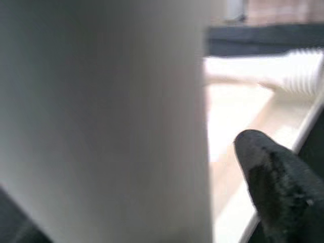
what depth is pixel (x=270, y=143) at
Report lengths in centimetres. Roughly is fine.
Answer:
8 centimetres
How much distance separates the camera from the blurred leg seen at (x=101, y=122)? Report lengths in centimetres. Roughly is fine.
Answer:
4 centimetres
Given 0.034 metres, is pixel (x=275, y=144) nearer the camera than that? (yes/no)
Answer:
no
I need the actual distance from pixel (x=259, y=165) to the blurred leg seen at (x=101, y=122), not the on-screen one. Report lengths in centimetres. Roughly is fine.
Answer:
5 centimetres
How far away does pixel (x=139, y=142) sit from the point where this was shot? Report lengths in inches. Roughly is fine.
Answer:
2 inches
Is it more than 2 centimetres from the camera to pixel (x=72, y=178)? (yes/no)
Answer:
yes
